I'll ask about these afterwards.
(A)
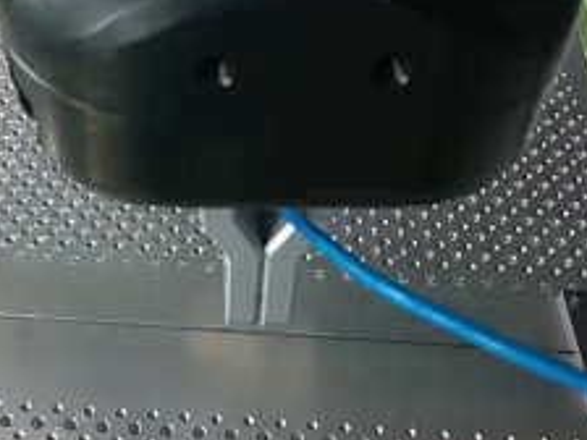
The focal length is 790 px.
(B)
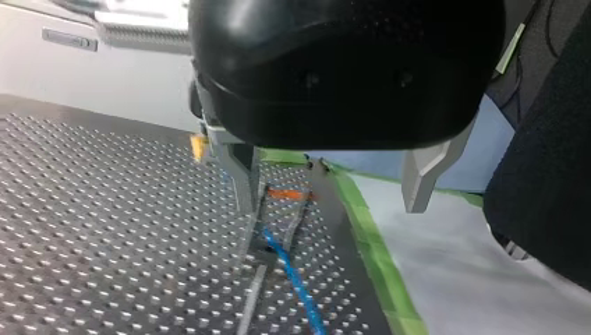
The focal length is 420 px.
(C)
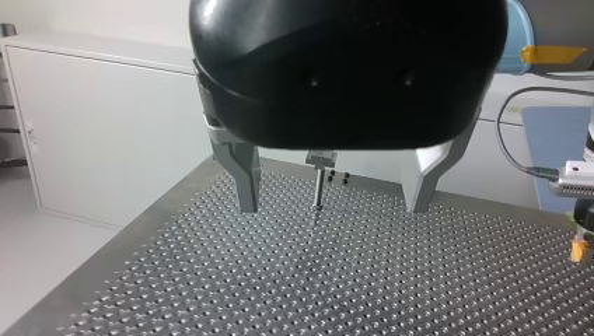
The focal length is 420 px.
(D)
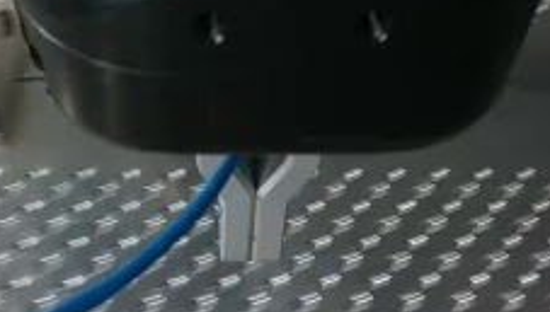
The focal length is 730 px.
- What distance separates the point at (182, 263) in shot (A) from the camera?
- Approximately 57 cm.
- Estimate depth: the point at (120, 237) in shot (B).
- Approximately 41 cm.
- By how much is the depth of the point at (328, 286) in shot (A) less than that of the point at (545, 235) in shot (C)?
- 15 cm.
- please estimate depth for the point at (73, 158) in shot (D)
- Approximately 32 cm.
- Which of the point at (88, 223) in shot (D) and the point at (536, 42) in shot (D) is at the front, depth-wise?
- The point at (88, 223) in shot (D).
